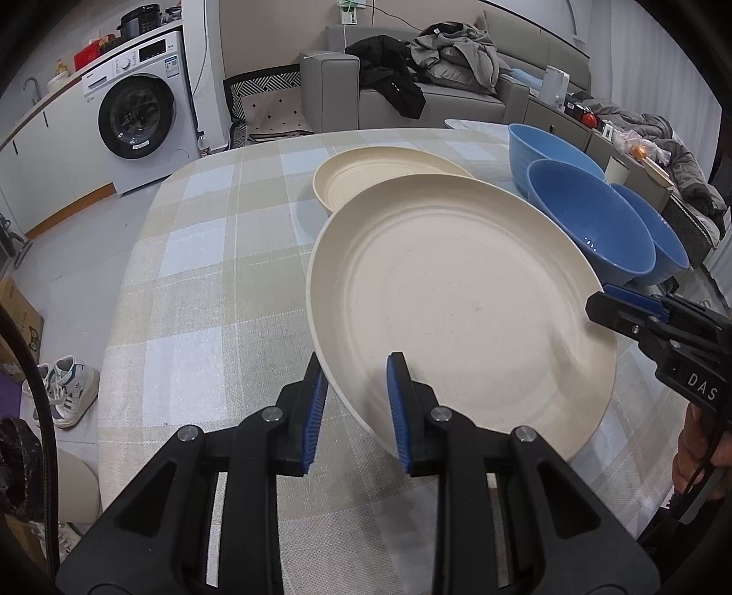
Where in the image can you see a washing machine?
(137,115)

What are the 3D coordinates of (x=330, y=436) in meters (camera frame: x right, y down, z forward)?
(-0.020, 0.105, 0.181)

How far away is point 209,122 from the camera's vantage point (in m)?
1.48

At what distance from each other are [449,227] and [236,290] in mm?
206

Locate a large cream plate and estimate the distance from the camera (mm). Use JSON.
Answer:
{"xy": [462, 298], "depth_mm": 174}

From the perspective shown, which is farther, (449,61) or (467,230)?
(449,61)

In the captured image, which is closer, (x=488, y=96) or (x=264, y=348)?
(x=264, y=348)

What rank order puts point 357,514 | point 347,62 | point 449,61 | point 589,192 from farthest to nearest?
point 449,61, point 347,62, point 589,192, point 357,514

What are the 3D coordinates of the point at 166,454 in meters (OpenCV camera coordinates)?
(-0.052, 0.045, 0.053)

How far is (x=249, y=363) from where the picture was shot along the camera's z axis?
0.21 meters

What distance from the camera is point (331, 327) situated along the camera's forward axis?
5.78 inches

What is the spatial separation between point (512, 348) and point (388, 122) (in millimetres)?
1884

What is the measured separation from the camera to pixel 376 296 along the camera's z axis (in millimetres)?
168

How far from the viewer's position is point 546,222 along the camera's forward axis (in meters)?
0.18

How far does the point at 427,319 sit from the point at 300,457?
4.65 inches

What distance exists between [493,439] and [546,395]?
109 millimetres

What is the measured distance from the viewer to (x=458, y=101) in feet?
5.09

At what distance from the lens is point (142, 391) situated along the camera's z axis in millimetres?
185

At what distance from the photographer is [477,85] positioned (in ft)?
5.36
